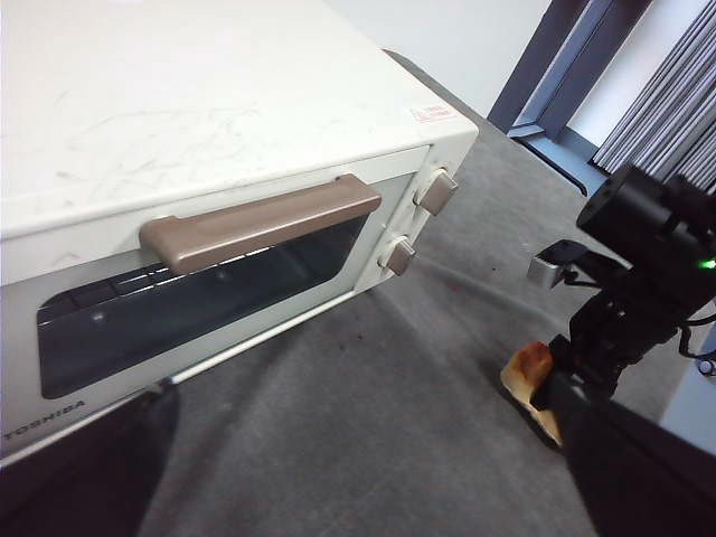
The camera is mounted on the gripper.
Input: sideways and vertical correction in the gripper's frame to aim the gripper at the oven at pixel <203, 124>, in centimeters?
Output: 8.4 cm left; 4.9 cm up
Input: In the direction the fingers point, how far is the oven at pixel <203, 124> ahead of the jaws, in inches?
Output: Approx. 6.4 in
